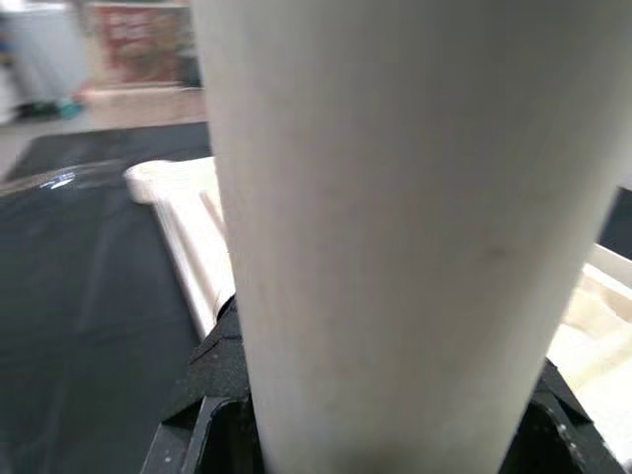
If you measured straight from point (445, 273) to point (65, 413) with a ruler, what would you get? About 10.7 in
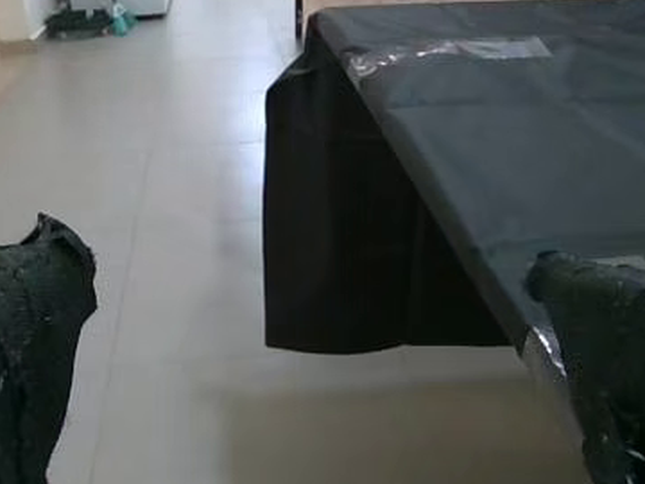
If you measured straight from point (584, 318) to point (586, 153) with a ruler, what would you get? About 13.4 in
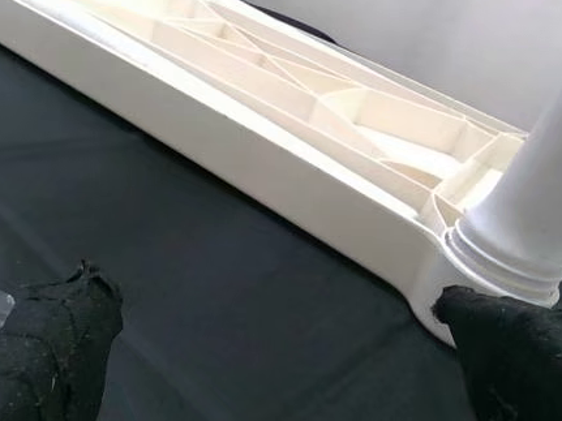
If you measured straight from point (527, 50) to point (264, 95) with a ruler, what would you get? About 17.9 in
